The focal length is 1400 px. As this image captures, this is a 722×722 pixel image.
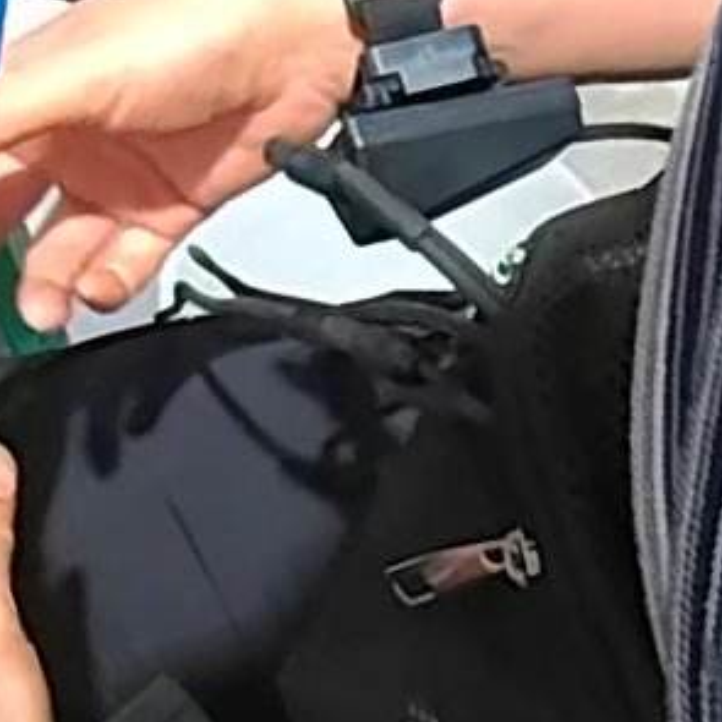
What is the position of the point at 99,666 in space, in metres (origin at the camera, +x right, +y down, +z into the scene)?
(-0.100, 0.117, 0.538)

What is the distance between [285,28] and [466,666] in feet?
0.593

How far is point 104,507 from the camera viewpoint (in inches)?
21.94

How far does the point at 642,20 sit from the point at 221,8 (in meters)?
0.121

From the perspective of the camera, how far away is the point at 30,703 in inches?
13.09

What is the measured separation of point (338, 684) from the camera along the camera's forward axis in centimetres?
33.9

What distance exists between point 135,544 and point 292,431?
3.02 inches

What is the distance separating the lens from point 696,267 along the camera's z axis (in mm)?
252

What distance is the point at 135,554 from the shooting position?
1.769 feet

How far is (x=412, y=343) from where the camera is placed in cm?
33.0

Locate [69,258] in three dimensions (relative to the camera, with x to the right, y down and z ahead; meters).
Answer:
(-0.090, -0.032, 0.431)

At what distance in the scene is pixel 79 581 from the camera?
55.6cm

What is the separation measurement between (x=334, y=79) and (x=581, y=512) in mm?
173

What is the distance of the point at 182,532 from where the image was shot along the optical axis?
527mm

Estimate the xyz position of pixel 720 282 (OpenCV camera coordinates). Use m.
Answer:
(0.061, -0.013, 0.237)

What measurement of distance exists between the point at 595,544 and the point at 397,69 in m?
0.155

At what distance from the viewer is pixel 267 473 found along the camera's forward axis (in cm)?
51.8

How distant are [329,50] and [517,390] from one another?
143 mm
